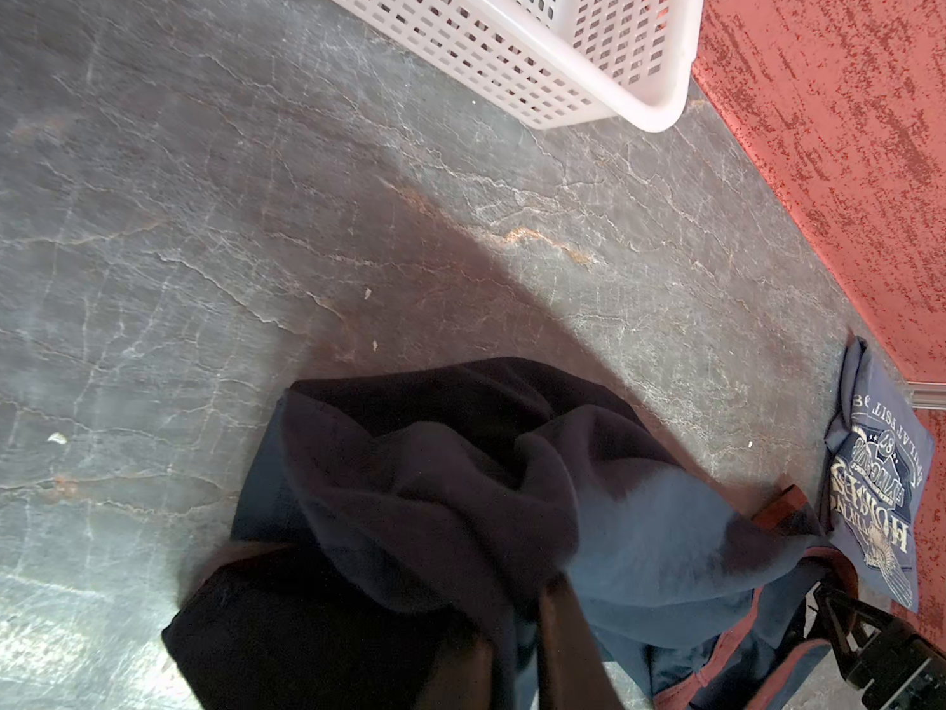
If the end effector should aim straight at the white basket near 507,12, what in-plane move is needed?
A: left by 2 millimeters and down by 119 millimeters
B: left by 2 millimeters and up by 119 millimeters
-> B
Tell me the along-axis distance from the gripper's tips to the white basket near 507,12.
A: 358 millimeters
B: 171 millimeters
-> B
